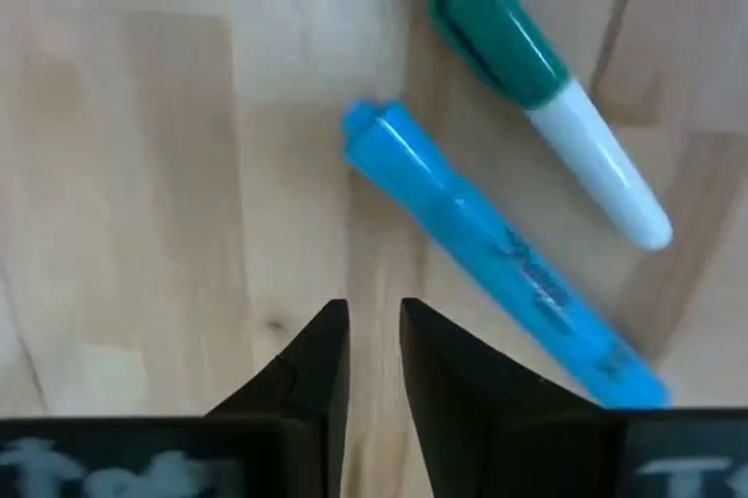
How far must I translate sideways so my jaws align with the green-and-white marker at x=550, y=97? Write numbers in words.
thirty-four millimetres right
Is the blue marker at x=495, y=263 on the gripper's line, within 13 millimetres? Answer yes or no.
no
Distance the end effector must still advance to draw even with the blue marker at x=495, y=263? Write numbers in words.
six millimetres
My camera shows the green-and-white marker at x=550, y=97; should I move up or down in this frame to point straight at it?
up
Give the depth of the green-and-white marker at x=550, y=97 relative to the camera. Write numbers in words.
ninety-five millimetres
